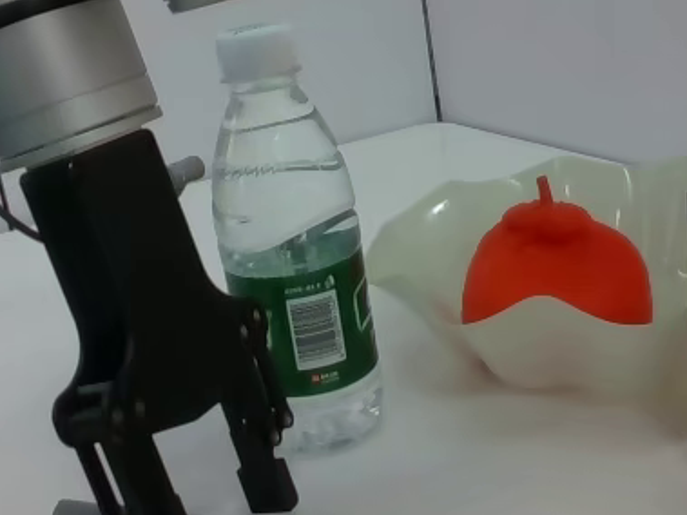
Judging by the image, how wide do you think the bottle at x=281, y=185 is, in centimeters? around 5.8 cm
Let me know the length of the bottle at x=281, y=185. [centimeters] around 17.7 cm
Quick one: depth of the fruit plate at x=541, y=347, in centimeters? around 44.6 cm
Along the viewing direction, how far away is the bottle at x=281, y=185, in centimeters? around 43.5 cm
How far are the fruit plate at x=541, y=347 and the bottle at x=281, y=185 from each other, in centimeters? around 12.4 cm
